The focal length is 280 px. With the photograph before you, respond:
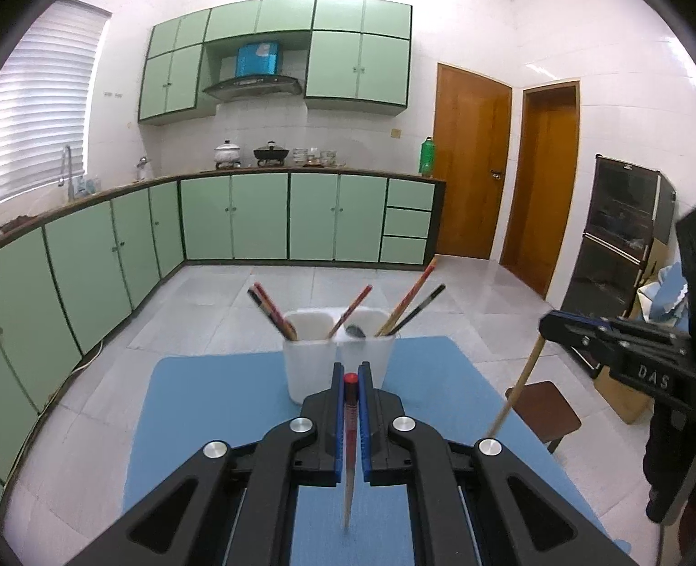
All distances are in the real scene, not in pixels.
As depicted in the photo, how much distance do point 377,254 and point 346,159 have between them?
94.0cm

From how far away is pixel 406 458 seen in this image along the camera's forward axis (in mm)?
68

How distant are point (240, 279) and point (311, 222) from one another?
67.3cm

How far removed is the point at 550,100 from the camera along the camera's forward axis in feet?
5.639

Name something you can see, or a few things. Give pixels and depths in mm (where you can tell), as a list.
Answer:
- red-and-tan chopstick (349, 443)
- blue table (205, 398): 353 mm
- black cabinet (623, 243)

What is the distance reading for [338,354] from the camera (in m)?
0.339

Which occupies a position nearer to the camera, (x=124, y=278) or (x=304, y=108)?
(x=124, y=278)

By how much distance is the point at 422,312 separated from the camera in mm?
1660

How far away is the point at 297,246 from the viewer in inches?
84.03

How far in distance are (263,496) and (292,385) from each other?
326 millimetres

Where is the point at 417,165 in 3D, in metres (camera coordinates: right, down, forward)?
(0.650, -1.108, 2.406)

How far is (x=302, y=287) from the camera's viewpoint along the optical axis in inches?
72.86

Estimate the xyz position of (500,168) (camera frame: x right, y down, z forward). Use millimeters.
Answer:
(1581, -1215, 2417)

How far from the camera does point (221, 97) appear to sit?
184.6 cm

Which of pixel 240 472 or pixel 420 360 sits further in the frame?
pixel 420 360

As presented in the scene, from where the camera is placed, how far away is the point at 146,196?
1.416 meters

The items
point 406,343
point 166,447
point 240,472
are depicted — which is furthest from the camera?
point 406,343

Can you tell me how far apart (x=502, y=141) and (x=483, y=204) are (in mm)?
742
